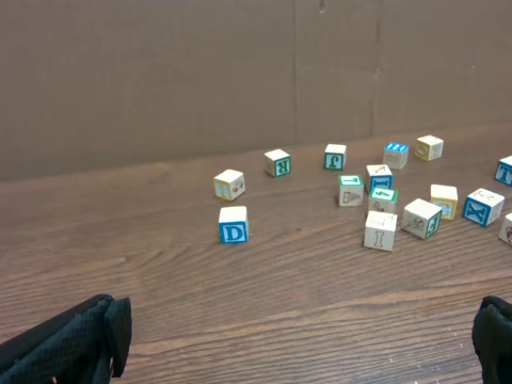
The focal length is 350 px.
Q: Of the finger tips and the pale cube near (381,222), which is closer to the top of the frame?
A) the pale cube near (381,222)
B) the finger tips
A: A) the pale cube near (381,222)
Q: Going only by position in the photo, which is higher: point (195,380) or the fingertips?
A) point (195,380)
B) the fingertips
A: B) the fingertips
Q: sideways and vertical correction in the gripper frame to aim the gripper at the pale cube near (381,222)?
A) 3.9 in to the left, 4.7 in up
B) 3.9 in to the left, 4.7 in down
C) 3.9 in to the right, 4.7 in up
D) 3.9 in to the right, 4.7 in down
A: D) 3.9 in to the right, 4.7 in down
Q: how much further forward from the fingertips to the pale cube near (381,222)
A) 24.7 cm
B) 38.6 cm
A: A) 24.7 cm
